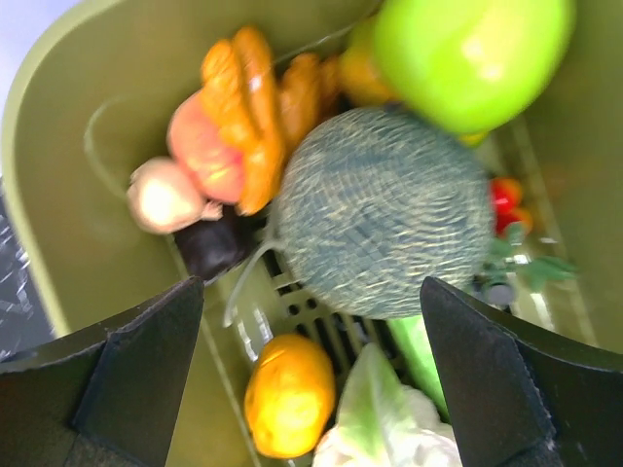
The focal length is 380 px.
depth from camera for the point at x=448, y=70
Report lengths in cm. A rough figure will do. Tell me briefly.
Answer: Maybe 16 cm.
Distance of the point at x=274, y=113 from the lens (cm)? A rough figure will do. Tell me briefly.
Answer: 22 cm.
In this picture, how far from the camera is the point at x=559, y=168 (cm)? A rough figure will do. Tell me briefly.
Answer: The depth is 22 cm.
If I'm looking through this camera, how far away is the point at x=102, y=361 (cm)? A rough figure will do. Tell me briefly.
Answer: 8 cm from the camera.
What's the range from the camera to the point at x=119, y=147 (cm)? A rough figure will do. Tell me briefly.
Answer: Maybe 24 cm.
How far apart, point to point, are the point at x=247, y=283 and the point at x=140, y=79 (cm)? A rough figure will do. Tell me briefly.
Answer: 17 cm
I need the actual distance from the point at x=559, y=168 to the point at x=448, y=70, not the on-screen one. Report lengths in cm. A rough figure will do. Tell me briefly.
Answer: Close to 12 cm.
Tell me the distance from the camera to the point at x=140, y=79. Report lengths in cm. A rough figure will do. Tell me briefly.
Answer: Around 21 cm.
